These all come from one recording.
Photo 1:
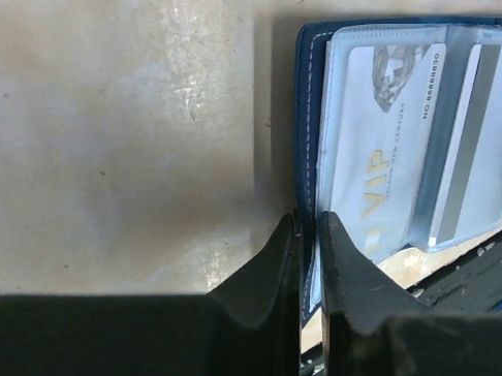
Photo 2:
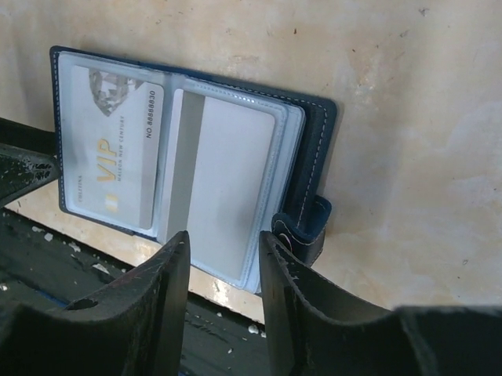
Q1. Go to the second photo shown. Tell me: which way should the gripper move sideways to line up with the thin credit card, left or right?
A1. left

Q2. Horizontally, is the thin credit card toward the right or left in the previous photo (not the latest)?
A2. right

